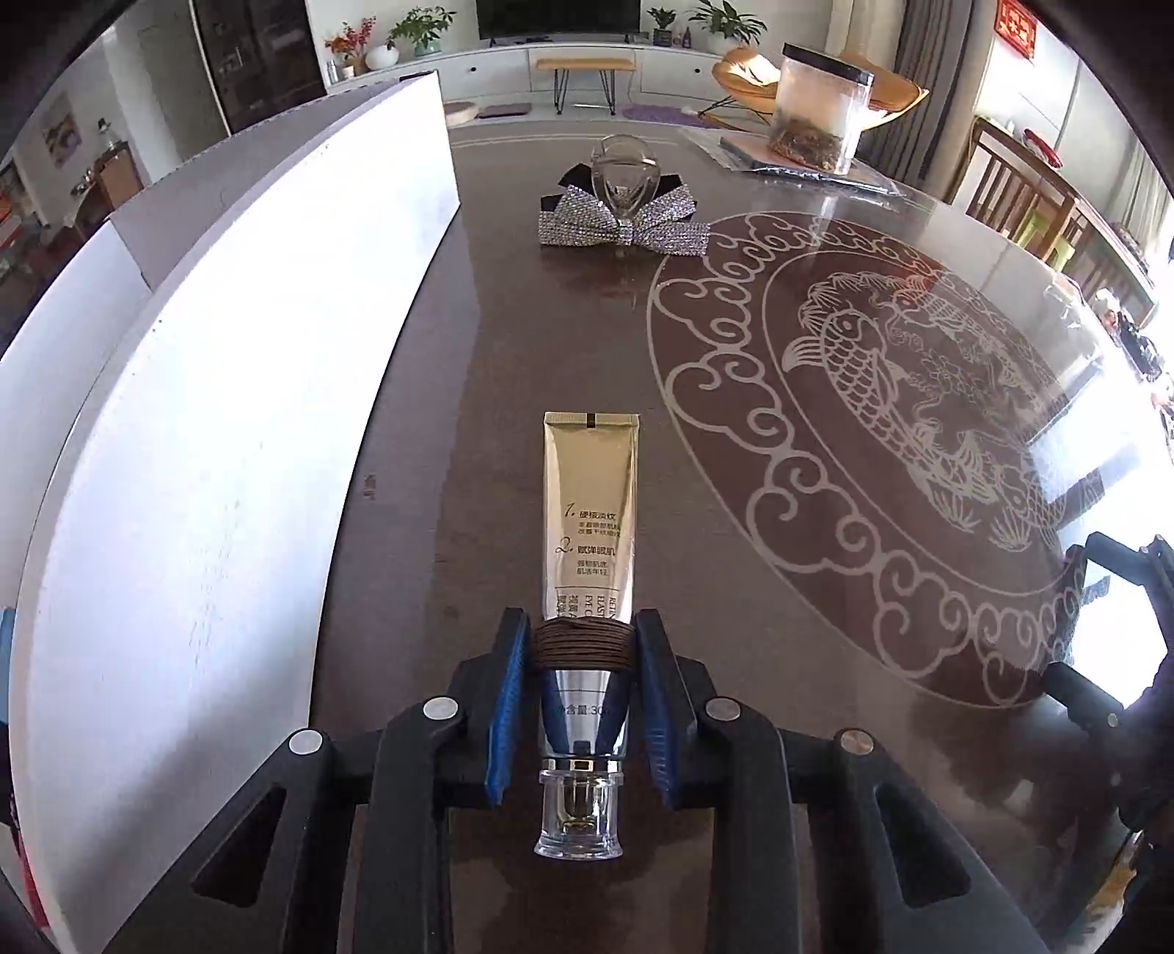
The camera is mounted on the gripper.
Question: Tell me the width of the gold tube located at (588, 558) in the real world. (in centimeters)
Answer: I'd say 2.5 centimeters.

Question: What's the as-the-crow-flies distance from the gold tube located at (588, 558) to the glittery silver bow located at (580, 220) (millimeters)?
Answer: Roughly 181 millimeters.

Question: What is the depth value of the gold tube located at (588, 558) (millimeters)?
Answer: 119 millimeters.

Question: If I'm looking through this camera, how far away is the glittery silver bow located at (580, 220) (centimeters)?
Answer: About 20.0 centimeters from the camera.

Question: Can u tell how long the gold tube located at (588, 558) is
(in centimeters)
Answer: I make the gold tube located at (588, 558) about 5.7 centimeters.

